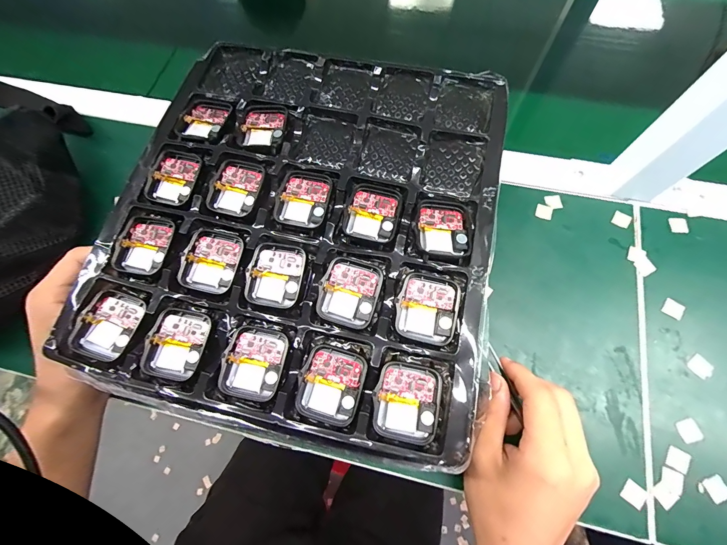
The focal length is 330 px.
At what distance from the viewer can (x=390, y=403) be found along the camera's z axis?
0.636 ft

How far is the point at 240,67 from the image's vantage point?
0.288 metres

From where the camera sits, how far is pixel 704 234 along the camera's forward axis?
32.5 centimetres

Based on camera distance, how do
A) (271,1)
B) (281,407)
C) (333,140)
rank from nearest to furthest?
(281,407) < (333,140) < (271,1)

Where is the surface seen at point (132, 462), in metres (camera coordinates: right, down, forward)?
(-0.626, 0.516, 0.880)

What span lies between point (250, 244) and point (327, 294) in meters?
0.064

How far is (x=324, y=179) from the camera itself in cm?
23.9

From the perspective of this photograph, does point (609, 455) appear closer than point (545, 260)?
Yes

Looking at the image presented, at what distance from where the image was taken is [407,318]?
209mm

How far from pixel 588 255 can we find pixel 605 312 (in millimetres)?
57

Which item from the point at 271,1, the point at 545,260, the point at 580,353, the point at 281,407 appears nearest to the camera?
the point at 281,407

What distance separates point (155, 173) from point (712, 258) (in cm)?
50.5

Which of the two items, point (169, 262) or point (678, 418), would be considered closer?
point (169, 262)

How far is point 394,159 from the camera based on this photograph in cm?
25.1

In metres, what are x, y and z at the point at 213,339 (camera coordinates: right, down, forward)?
(-0.096, 0.043, 0.208)

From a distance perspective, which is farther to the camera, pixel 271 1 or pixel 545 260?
pixel 271 1

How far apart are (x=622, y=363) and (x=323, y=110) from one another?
341 millimetres

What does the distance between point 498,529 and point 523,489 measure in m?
0.037

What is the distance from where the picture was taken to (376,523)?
1.339ft

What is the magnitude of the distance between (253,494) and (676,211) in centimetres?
59.9

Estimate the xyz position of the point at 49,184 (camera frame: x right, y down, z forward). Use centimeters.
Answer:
(-30.2, -8.5, 31.2)

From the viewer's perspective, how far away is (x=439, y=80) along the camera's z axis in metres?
0.266

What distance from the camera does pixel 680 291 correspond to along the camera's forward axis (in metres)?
0.308
